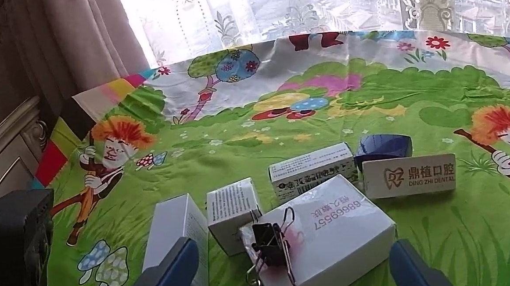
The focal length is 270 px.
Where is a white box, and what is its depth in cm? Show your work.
Position in the image: (296, 176)
Edges: (271, 183), (354, 161)
Apparent size = sqrt((354 - 271)**2 + (183 - 161)**2) = 86 px
Actual size ~ 7.1 cm
Depth = focal length * actual size / apparent size = 270 * 7.1 / 86 = 22.3 cm
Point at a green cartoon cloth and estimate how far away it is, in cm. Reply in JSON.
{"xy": [208, 122], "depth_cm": 42.5}
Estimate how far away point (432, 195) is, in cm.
20.6
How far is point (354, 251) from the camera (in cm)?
15.0
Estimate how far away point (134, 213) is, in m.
0.281
